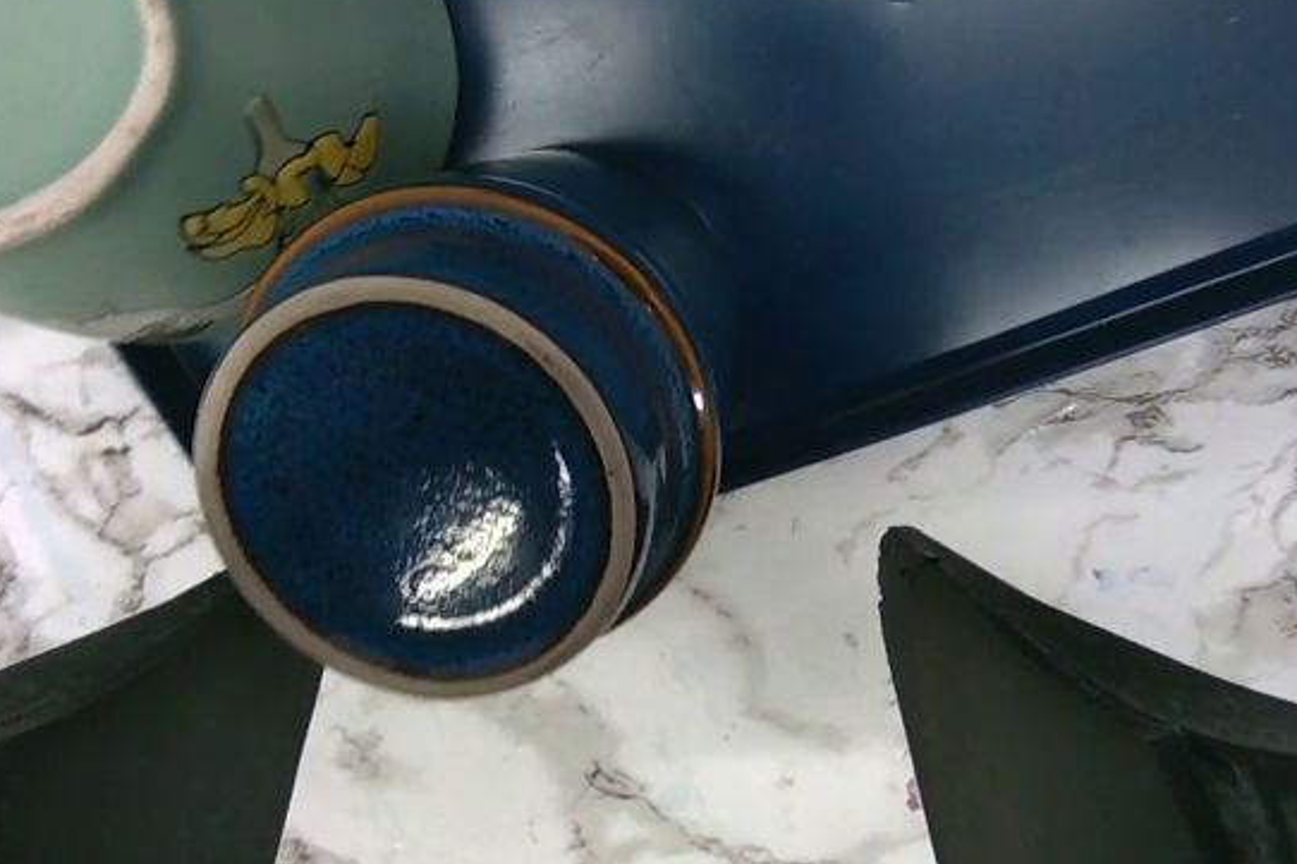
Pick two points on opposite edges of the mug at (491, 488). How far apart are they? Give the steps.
Actual size: about 5.9 cm
Edge pixels: (411, 186), (541, 674)
Size in the image = sqrt((541 - 411)^2 + (674 - 186)^2) = 505 px
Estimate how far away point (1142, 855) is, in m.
0.071
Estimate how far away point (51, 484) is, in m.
0.208
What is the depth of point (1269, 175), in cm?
14.9
